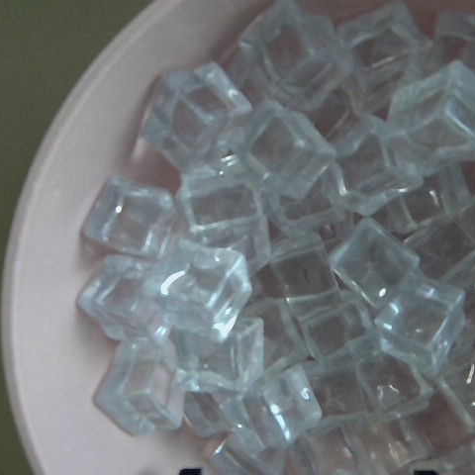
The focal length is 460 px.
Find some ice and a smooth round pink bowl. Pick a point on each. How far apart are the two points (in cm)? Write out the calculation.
Ice: at (130, 220), depth ≈ 13.9 cm
Smooth round pink bowl: at (57, 355), depth ≈ 12.7 cm
Offset in the image plane ≈ 4.2 cm
Depth offset = 13.9 - 12.7 = 1.2 cm
Distance = √(offset in the image plane² + depth offset²) = √(4.2² + 1.2²) = 4.4 cm
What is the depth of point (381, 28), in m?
0.139
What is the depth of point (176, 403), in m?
0.146
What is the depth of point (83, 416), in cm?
13.3
